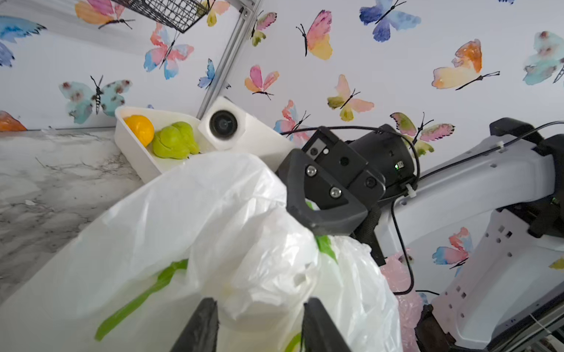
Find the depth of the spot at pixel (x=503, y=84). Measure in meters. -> 0.601 m.
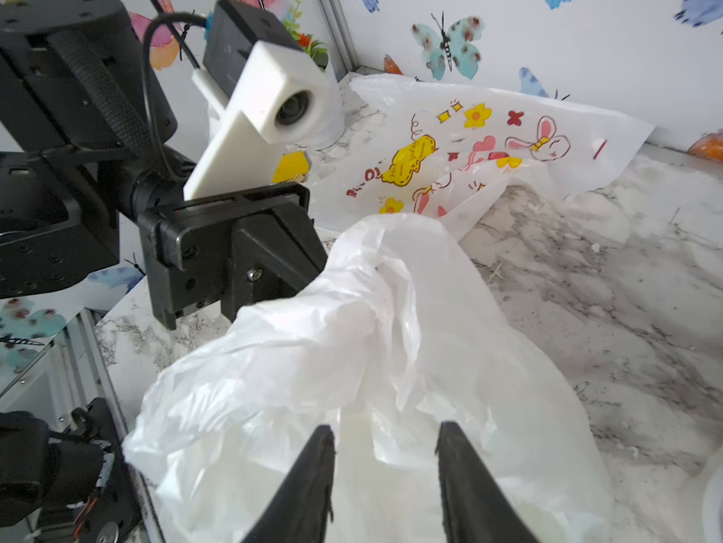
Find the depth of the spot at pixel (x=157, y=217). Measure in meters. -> 0.146 m.
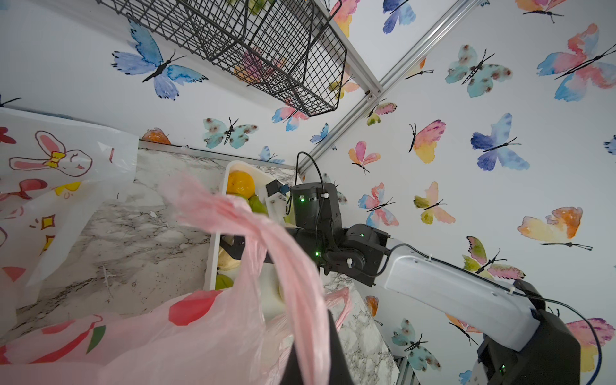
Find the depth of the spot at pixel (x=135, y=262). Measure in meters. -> 0.326 m.
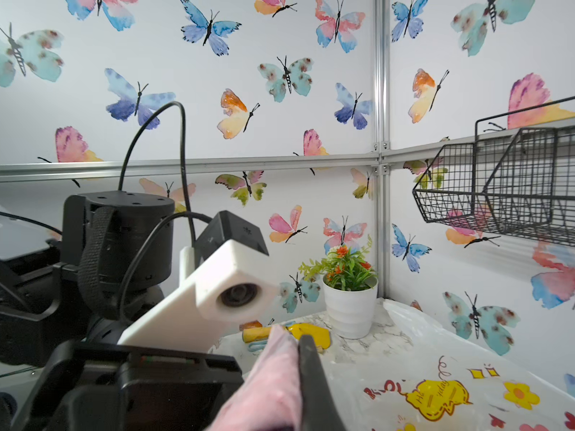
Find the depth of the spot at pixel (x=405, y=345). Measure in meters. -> 0.513 m.
